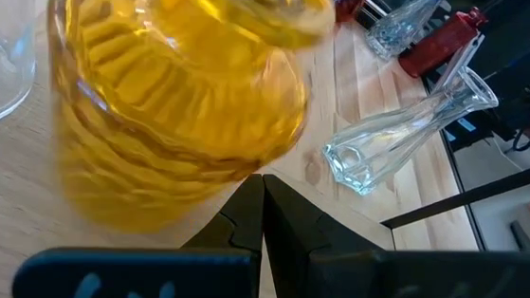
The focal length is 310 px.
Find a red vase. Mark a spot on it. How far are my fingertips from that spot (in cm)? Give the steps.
Where the fingertips would meet: at (265, 188), depth ≈ 11.0 cm
Red vase: at (440, 45), depth ≈ 52.4 cm
Forward = object depth - fingertip depth = 52.4 - 11.0 = 41.4 cm
Right of the fingertips ≈ 34.0 cm
Down from the fingertips ≈ -17.3 cm
Straight-line distance = √(forward² + right² + down²) = √(41.4² + 34.0² + (-17.3)²) = 56.3 cm
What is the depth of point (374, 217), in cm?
28.4
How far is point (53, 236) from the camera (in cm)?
10.5
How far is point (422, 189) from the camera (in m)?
0.361
